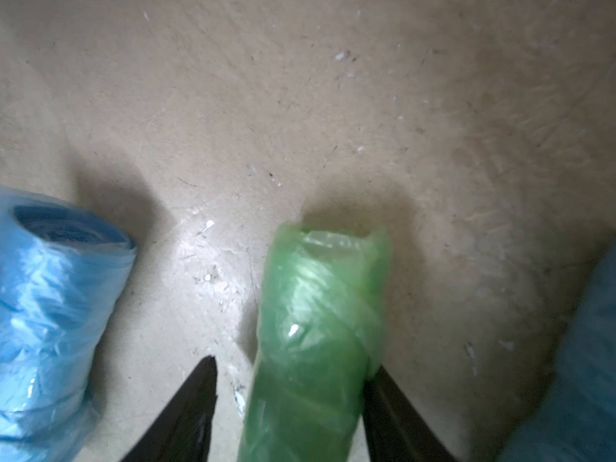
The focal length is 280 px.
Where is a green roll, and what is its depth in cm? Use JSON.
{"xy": [325, 273], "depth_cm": 7.0}
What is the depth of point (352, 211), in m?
0.102
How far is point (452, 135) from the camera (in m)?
0.096
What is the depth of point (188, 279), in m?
0.114
